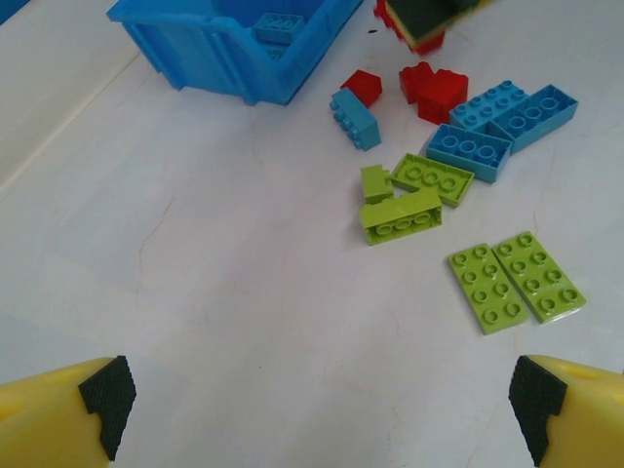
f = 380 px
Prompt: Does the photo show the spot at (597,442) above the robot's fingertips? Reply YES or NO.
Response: NO.

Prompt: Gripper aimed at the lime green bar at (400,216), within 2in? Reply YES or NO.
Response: NO.

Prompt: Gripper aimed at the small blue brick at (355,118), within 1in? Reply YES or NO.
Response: NO.

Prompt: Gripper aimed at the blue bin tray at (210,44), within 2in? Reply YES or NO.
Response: NO.

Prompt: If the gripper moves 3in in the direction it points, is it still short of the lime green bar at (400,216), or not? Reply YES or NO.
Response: YES.

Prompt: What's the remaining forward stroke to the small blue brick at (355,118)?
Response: 31.2cm.

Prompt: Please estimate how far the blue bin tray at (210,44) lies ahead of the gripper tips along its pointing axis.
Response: 37.3cm.

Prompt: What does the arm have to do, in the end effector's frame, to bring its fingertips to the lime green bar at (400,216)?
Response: Right 6.6cm / down 4.7cm / forward 20.9cm.

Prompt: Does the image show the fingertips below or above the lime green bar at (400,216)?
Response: Below.

